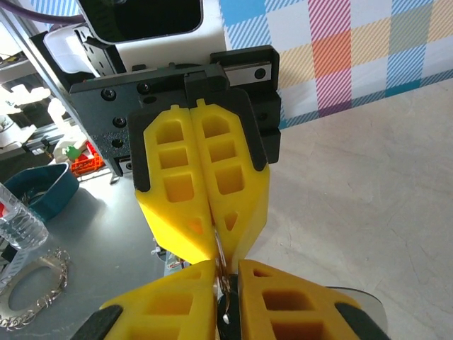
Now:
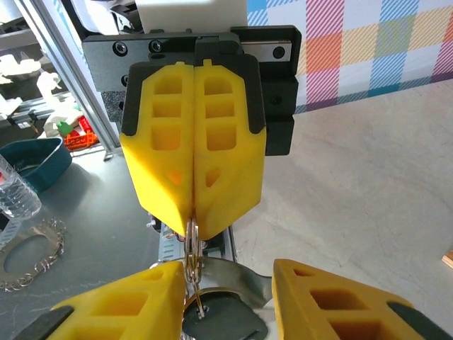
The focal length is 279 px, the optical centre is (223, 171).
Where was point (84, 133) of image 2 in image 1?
[92, 156]
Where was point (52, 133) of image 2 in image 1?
[61, 158]
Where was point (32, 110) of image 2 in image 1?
[45, 137]
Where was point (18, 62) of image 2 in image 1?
[29, 91]
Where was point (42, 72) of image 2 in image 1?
[52, 99]
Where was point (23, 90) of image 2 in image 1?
[36, 117]
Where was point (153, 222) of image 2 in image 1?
[158, 249]
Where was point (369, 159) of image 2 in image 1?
[392, 166]
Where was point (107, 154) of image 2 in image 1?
[114, 176]
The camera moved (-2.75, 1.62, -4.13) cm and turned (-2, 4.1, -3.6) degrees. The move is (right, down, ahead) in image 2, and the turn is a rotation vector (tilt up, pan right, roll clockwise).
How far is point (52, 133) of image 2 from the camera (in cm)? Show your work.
Match in image 1: (61, 158)
Lens distortion: small
Without the rotation = (61, 158) rotated by (2, -4.1, 3.6) degrees = (34, 136)
Disparity in x = 34 - 52 = -18 px
Pixels from centre = 34 - 223 = -189 px
Depth = (focal length × move right - pixels from centre × move ahead) / disparity = (279 × (-2.75) - (-189) × (-4.13)) / (-18) = (-767.25 - 780.57) / (-18) = -1547.82 / (-18) = 86.0 cm
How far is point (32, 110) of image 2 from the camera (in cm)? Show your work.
Match in image 1: (45, 137)
Lens distortion: small
Without the rotation = (45, 137) rotated by (2, -4.1, 3.6) degrees = (17, 113)
Disparity in x = 17 - 32 = -15 px
Pixels from centre = 17 - 223 = -206 px
Depth = (focal length × move right - pixels from centre × move ahead) / disparity = (279 × (-2.75) - (-206) × (-4.13)) / (-15) = (-767.25 - 850.78) / (-15) = -1618.03 / (-15) = 107.9 cm
